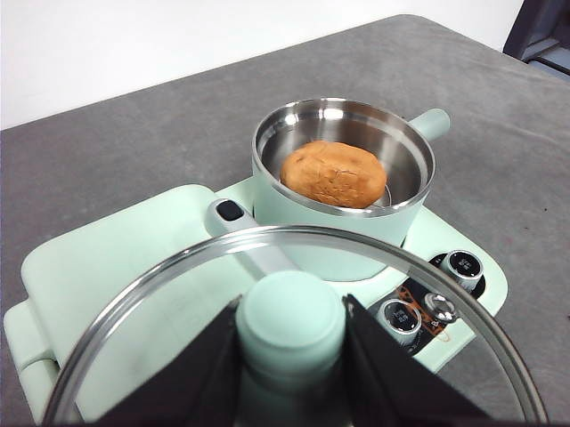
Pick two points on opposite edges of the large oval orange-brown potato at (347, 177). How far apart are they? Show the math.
Actual size ≈ 9.0 cm
Edge pixels: (284, 159), (385, 188)
Apparent size = √((385 - 284)² + (188 - 159)²) = 105 px
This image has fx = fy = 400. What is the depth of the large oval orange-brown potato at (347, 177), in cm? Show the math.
Distance = focal length · actual size / apparent size = 400 · 9.0 / 105 = 34.3 cm
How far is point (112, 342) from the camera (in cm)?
27.1
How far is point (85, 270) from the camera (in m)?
0.309
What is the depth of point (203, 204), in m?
0.369
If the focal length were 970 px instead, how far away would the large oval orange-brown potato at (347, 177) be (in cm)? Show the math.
Distance = focal length · actual size / apparent size = 970 · 9.0 / 105 = 83.1 cm
